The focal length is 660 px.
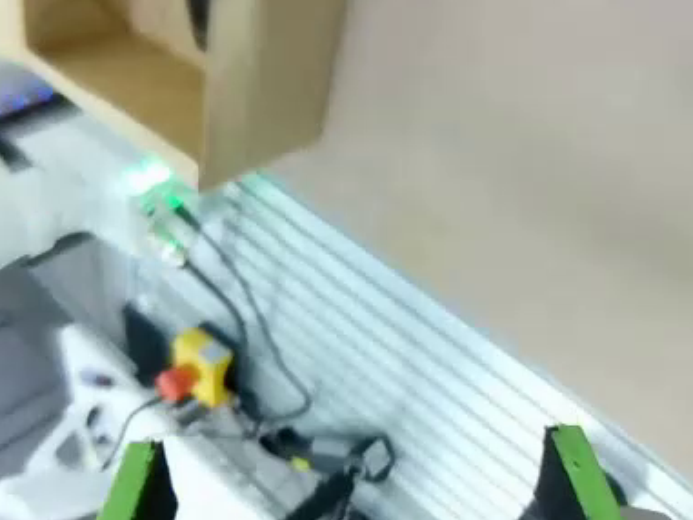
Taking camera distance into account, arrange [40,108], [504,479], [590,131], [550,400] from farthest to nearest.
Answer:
[40,108] > [504,479] > [550,400] > [590,131]

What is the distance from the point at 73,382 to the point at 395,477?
0.581 m

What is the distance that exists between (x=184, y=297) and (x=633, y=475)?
594mm

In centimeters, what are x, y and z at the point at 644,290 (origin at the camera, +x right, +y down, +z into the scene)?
(13.2, 1.2, 27.2)

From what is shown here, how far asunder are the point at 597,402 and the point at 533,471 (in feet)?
0.937

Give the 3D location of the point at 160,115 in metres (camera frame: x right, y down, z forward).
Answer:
(-0.101, -0.080, 0.349)

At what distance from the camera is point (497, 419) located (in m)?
0.576

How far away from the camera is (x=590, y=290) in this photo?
29.2 centimetres

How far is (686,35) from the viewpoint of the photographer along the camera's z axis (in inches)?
8.44

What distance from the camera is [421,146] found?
32.4 centimetres

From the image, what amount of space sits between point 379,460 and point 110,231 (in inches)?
15.02

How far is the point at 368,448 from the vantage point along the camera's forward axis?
2.263ft

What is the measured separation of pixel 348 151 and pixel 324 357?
39.0 centimetres

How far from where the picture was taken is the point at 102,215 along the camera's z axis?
644 millimetres

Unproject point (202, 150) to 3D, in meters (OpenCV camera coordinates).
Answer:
(-0.066, -0.052, 0.300)

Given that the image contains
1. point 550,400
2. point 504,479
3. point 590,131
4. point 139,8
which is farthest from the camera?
point 504,479

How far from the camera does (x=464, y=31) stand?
0.278 m

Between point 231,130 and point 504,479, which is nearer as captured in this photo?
point 231,130

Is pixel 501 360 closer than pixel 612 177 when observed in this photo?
No

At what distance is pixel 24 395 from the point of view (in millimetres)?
3791

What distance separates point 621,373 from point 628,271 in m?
0.055

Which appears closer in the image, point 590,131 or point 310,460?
point 590,131

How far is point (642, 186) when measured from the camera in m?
0.253
